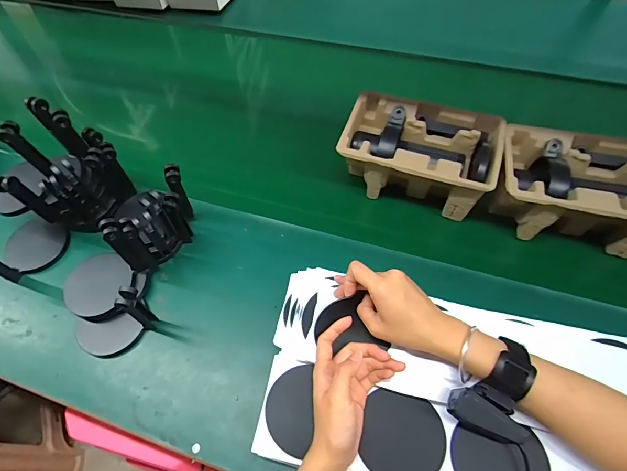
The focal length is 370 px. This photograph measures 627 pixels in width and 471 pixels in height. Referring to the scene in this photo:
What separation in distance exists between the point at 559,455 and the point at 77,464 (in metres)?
1.19

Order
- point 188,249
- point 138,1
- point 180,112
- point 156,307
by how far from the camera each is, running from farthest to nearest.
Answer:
1. point 180,112
2. point 138,1
3. point 188,249
4. point 156,307

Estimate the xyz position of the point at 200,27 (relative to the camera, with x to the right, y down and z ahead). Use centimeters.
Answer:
(-30.0, -54.6, 96.4)

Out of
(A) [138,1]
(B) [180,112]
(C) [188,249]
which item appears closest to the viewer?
(C) [188,249]

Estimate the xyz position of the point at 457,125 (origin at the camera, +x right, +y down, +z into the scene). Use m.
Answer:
(0.223, -0.172, 0.600)

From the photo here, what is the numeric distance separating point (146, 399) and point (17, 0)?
4.009ft

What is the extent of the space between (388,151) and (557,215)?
23.6 cm

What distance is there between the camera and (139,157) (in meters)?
1.65

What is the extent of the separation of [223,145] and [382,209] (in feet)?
3.04

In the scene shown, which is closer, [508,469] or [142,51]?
[508,469]

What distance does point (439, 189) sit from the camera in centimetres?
59.3

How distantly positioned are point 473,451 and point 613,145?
444 mm

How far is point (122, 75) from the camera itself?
1.16m

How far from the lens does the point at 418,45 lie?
1.44 metres

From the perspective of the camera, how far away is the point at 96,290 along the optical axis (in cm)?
55.8

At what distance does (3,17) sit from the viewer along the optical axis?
107.6 centimetres

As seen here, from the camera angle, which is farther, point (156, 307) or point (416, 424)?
point (156, 307)

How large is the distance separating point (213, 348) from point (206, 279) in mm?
107

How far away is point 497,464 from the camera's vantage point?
392 millimetres

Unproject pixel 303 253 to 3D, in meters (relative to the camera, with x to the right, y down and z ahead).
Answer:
(-0.017, 0.027, 0.565)

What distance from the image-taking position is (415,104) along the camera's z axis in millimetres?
601

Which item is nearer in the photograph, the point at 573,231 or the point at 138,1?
the point at 573,231

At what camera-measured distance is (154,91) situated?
3.926 feet
